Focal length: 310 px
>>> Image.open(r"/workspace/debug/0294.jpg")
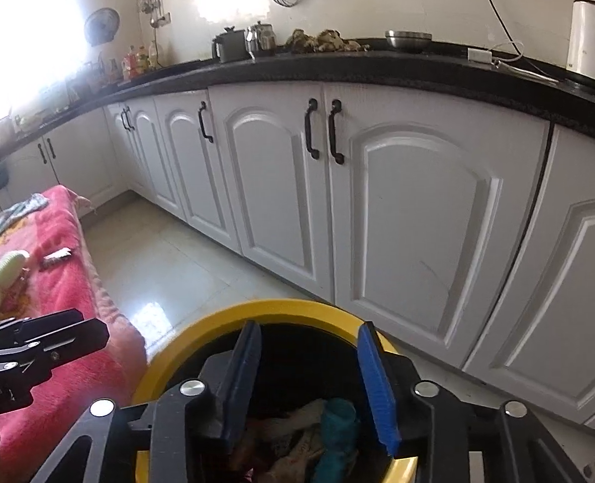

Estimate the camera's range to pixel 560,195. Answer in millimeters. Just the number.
317

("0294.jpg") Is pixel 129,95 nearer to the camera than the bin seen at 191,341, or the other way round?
bin seen at 191,341

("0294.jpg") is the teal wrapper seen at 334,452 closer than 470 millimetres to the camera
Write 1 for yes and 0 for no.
1

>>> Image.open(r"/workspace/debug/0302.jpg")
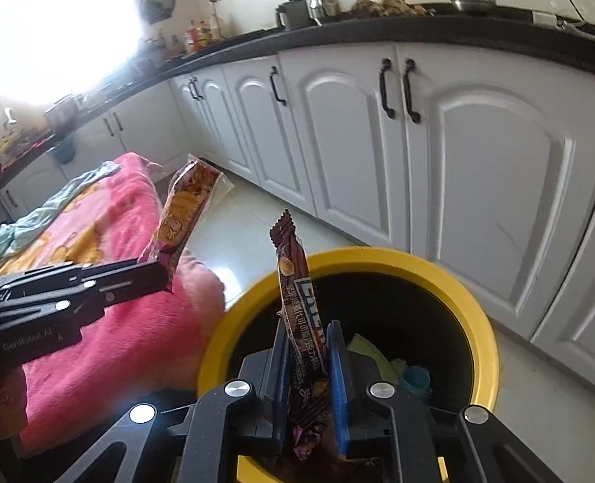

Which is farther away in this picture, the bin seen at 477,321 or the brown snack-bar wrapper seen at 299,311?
bin

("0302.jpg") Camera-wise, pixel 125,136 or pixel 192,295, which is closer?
pixel 192,295

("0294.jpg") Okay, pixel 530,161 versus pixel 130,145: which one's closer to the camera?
pixel 530,161

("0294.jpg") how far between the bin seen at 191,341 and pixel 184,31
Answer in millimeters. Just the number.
1956

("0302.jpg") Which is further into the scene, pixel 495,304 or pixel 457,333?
pixel 495,304

